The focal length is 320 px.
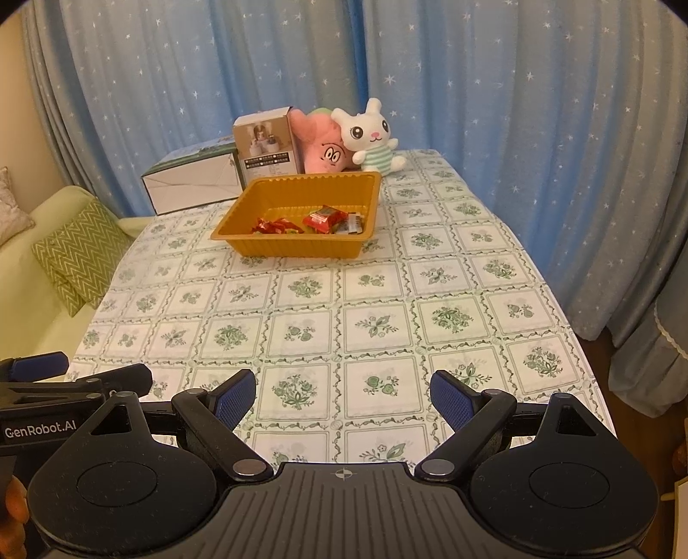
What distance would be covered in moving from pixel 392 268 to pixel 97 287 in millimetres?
1222

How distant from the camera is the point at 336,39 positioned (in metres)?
0.629

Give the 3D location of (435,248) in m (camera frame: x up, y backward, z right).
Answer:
(0.079, -0.506, 0.149)

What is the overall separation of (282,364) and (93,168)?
4.902 ft

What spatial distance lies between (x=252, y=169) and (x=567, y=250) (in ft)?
3.685

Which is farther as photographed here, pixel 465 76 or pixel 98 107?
pixel 98 107

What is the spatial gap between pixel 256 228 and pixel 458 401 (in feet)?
1.772

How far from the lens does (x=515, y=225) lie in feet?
3.106

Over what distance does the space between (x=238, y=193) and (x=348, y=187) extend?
29.4 centimetres

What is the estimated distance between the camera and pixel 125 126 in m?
0.979

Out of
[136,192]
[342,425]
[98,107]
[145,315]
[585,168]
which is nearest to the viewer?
[342,425]

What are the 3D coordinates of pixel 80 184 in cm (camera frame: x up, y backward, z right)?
(57.3, -115.1, -134.2)

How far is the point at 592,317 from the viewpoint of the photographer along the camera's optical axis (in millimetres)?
1039

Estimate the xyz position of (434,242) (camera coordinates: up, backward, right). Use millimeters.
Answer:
(91, -518, 151)

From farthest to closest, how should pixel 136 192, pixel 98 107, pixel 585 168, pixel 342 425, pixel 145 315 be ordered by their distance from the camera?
pixel 136 192
pixel 98 107
pixel 585 168
pixel 145 315
pixel 342 425

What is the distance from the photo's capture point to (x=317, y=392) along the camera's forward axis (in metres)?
0.350

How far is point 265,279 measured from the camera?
0.503 m

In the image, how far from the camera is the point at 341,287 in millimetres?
465

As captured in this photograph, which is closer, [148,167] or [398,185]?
[398,185]

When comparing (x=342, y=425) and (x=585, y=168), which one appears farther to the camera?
(x=585, y=168)

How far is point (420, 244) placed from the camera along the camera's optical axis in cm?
51.8

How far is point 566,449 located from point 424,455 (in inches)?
10.19

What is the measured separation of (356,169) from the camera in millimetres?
758
